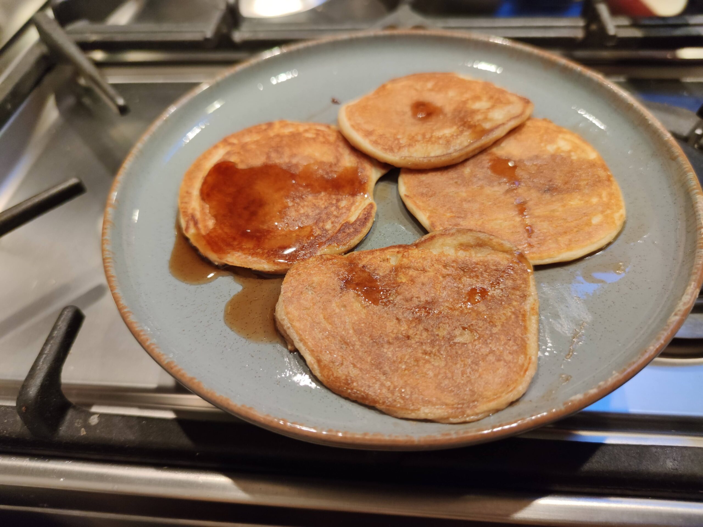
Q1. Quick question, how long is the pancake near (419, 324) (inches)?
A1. I make the pancake near (419, 324) about 4.3 inches.

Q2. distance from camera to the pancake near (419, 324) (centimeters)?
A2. 21.0 centimeters or so.

